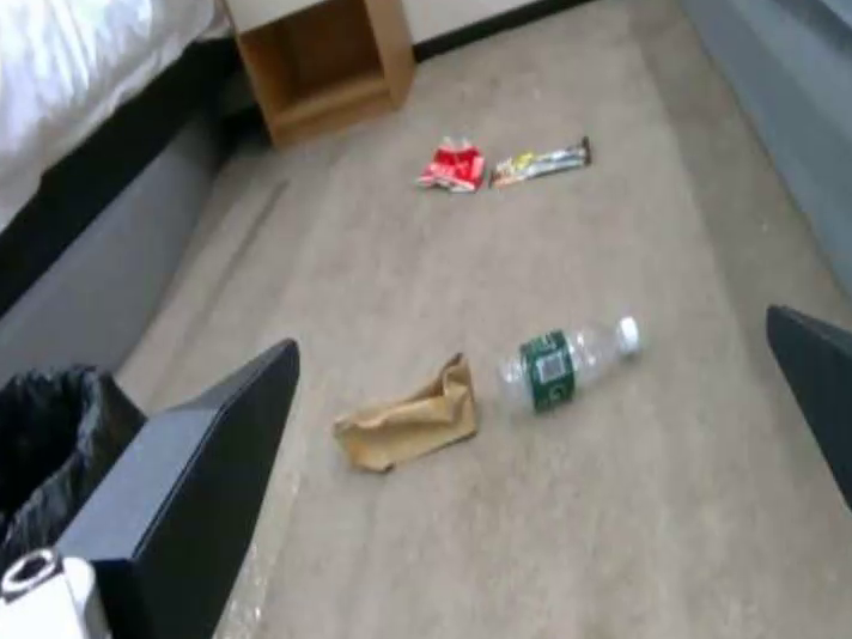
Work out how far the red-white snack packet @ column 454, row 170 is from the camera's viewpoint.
126.4 centimeters.
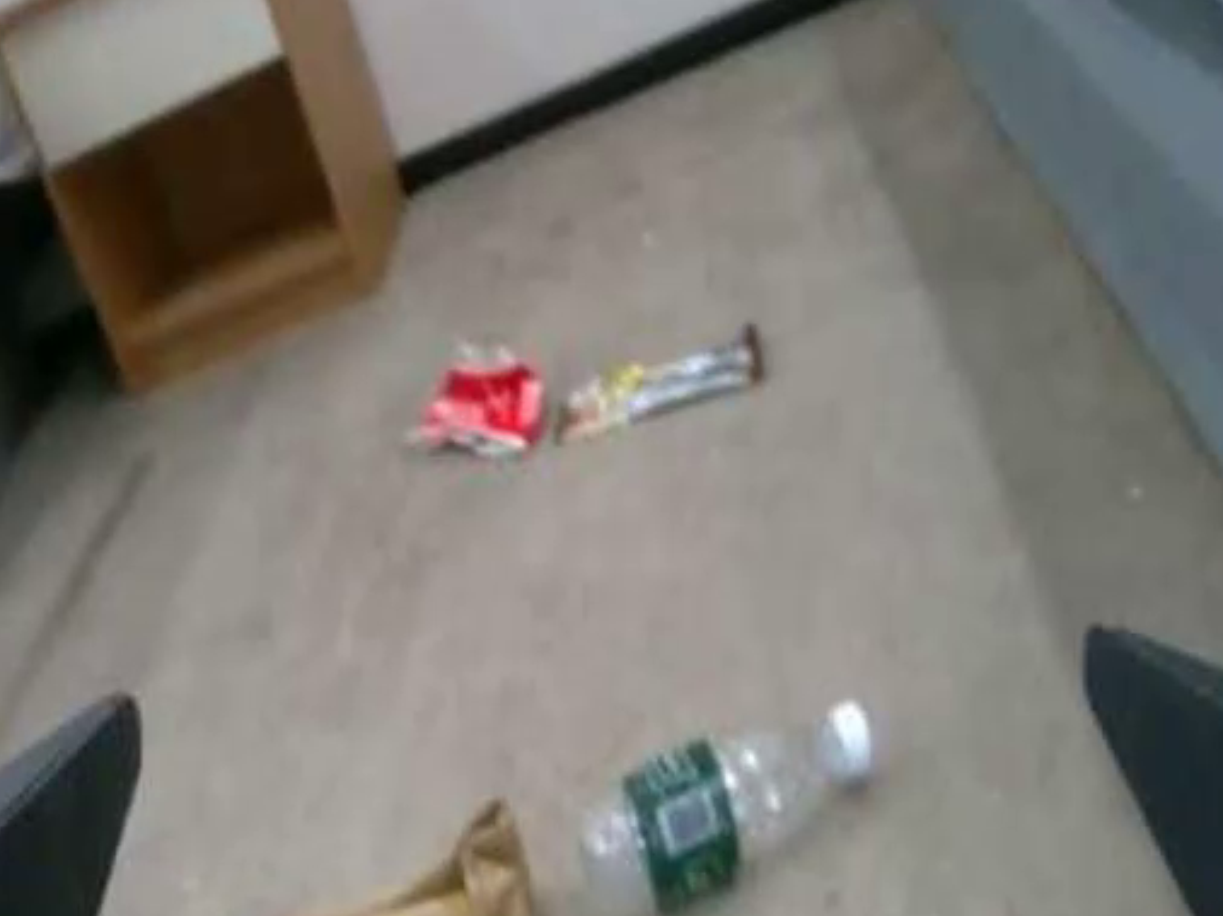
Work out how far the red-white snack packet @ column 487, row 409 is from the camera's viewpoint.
123.8 centimeters.
